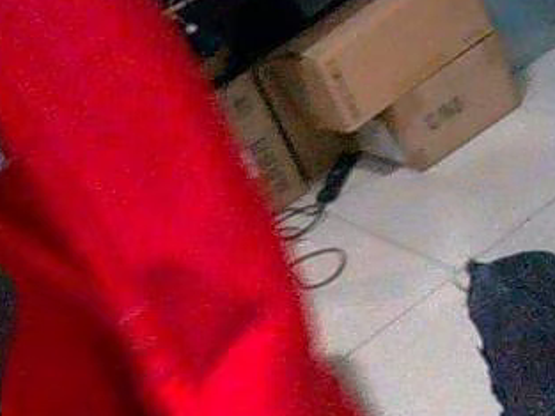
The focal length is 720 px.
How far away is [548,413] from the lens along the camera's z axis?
3.28 inches

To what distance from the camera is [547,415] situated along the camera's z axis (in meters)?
0.083

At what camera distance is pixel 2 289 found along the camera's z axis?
90 mm

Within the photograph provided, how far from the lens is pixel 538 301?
0.291ft
